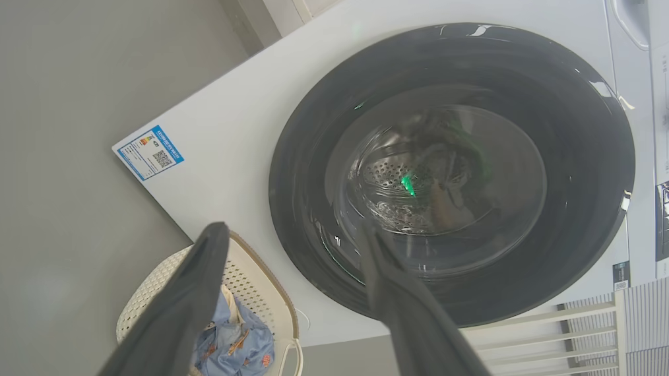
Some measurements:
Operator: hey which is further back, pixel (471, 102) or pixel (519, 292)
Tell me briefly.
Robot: Depth comparison of pixel (471, 102) and pixel (519, 292): the farther is pixel (519, 292).
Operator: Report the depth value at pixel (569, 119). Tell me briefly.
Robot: The depth of pixel (569, 119) is 39.4 cm.
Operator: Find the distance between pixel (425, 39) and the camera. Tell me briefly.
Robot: Measured from the camera, pixel (425, 39) is 35.4 cm away.
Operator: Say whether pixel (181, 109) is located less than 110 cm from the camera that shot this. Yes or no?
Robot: Yes.
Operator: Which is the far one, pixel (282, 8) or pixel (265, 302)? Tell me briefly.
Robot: Seen from the camera, of pixel (282, 8) and pixel (265, 302) the further one is pixel (282, 8).
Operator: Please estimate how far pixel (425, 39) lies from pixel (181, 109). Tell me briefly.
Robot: The distance of pixel (425, 39) from pixel (181, 109) is about 34.1 cm.
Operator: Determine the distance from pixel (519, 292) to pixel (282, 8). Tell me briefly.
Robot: Pixel (282, 8) lies at a distance from pixel (519, 292) of about 100.0 cm.
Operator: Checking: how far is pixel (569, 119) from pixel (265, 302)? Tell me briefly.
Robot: In the real scene, pixel (569, 119) and pixel (265, 302) are separated by 56.8 cm, point to point.
